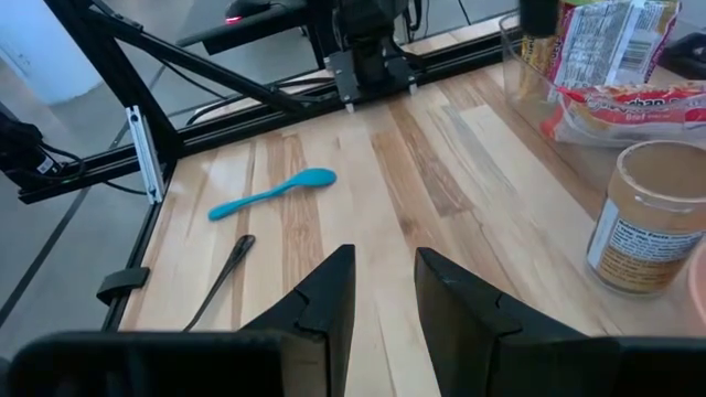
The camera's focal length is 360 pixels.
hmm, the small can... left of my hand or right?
Right.
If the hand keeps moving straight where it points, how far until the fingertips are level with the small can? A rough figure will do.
11 cm.
